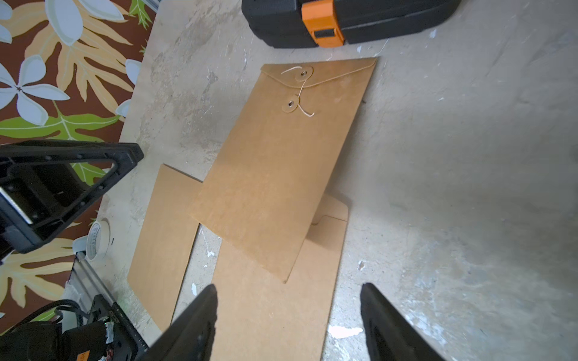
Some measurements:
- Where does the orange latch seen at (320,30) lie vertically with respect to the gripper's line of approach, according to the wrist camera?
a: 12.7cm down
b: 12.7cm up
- b: 12.7cm up
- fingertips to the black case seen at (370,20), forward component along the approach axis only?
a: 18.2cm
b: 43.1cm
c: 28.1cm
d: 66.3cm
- a: 18.2cm
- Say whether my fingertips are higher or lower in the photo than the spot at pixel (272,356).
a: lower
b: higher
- b: higher
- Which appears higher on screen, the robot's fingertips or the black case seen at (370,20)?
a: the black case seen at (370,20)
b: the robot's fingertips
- a: the black case seen at (370,20)
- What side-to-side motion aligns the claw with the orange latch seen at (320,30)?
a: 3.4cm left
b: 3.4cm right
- b: 3.4cm right
